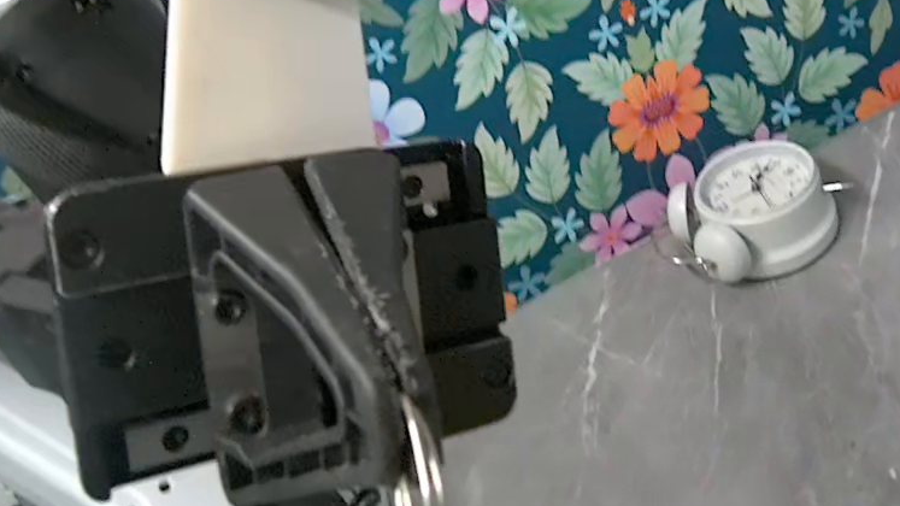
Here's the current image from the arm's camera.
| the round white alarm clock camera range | 0.644 m |
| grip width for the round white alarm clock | 0.117 m |
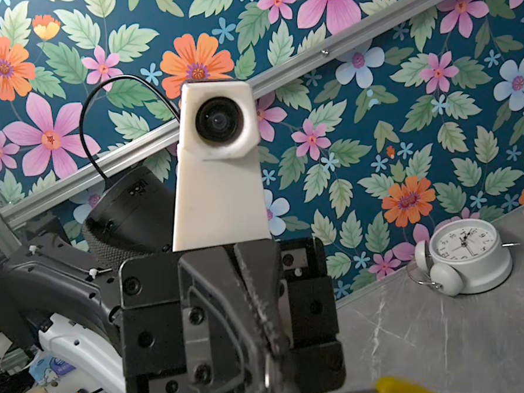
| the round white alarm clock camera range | 0.590 m |
